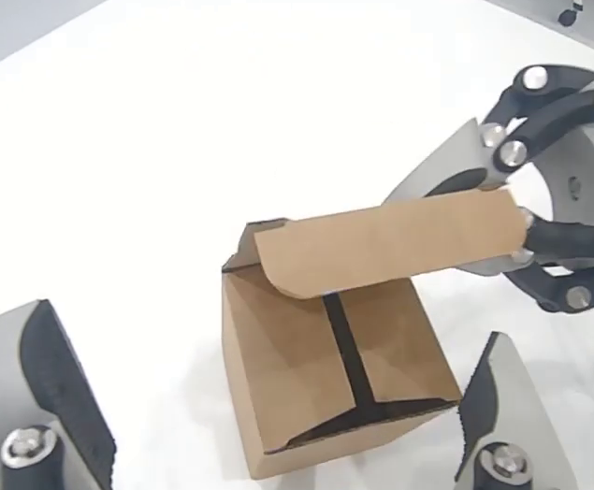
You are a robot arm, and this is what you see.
Check the photo: how much farther is point [109, 331] than the carton at [317, 373]? Roughly is fine. 88 mm
Point [190, 277] vs point [517, 95]: how much deeper into the scene is the first? Roughly is fine. 128 mm
Range to point [115, 407]? Roughly is fine. 223 mm
